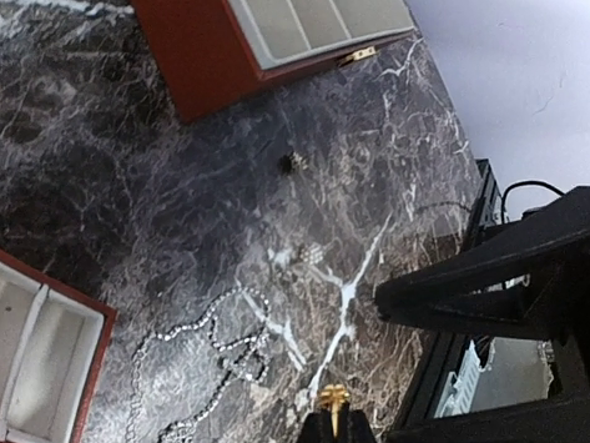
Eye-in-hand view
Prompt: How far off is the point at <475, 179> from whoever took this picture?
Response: The point at <475, 179> sits about 59.2 cm away.

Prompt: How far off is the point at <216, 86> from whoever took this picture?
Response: The point at <216, 86> sits about 19.1 cm away.

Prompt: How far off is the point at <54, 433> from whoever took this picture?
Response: The point at <54, 433> sits about 12.4 cm away.

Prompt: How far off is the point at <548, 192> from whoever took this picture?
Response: The point at <548, 192> sits about 65.0 cm away.

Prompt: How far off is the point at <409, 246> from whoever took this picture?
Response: The point at <409, 246> sits about 37.8 cm away.

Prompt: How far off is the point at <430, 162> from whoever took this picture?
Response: The point at <430, 162> sits about 46.1 cm away.

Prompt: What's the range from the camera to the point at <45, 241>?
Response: About 14.9 cm.

